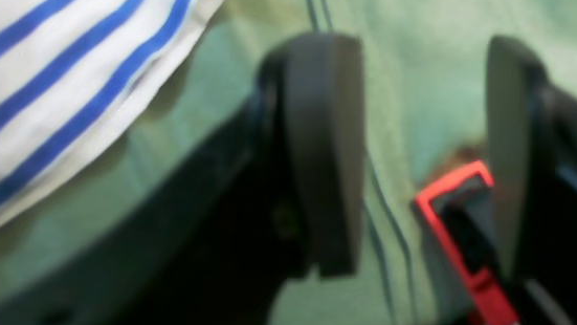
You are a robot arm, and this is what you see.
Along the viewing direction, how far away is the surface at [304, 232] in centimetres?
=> 9.5 cm.
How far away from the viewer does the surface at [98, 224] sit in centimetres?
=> 20.8 cm.
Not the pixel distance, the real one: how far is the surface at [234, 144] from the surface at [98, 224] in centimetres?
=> 13.1 cm.
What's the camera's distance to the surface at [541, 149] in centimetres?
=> 8.1 cm.
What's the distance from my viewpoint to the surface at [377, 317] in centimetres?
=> 20.0 cm.
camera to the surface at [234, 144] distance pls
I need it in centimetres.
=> 9.0 cm.
